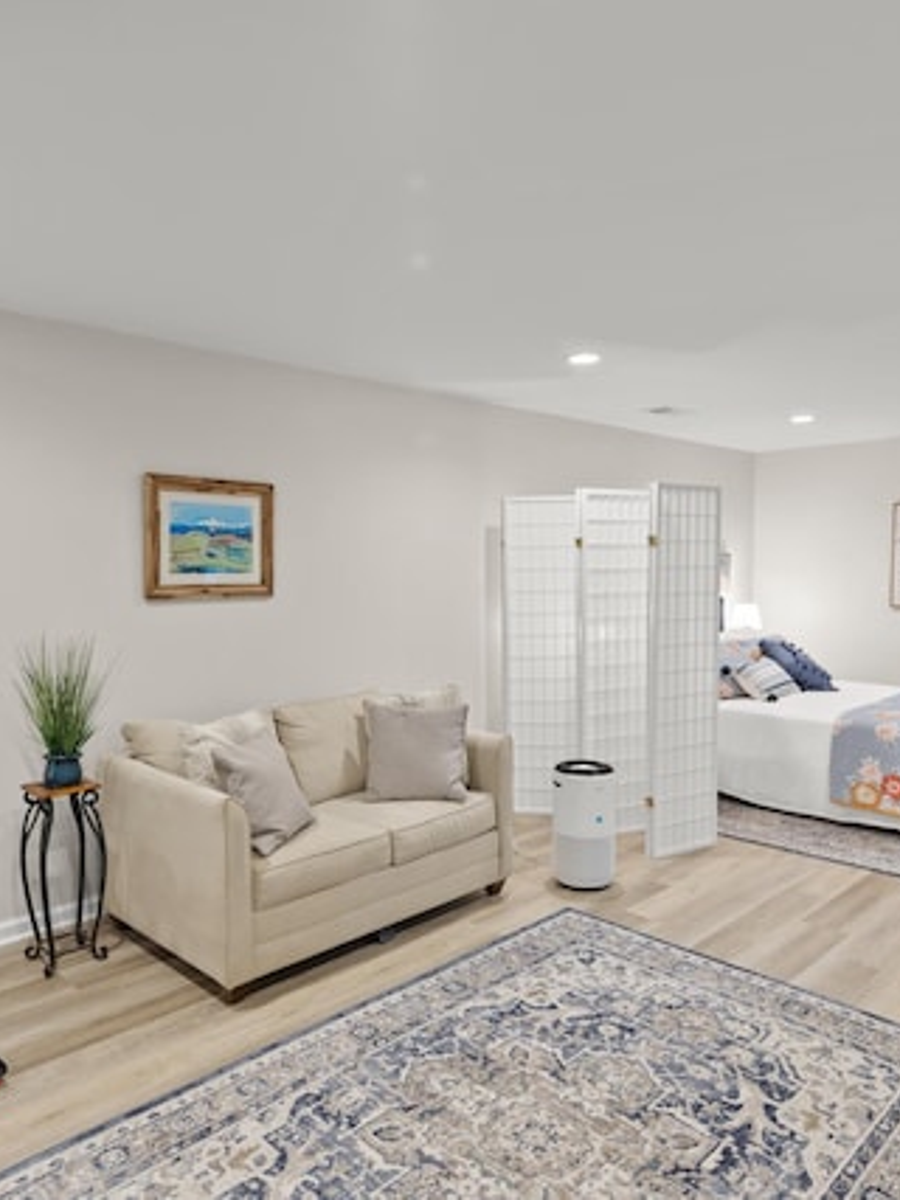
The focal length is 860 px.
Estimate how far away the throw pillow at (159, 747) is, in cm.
334.6
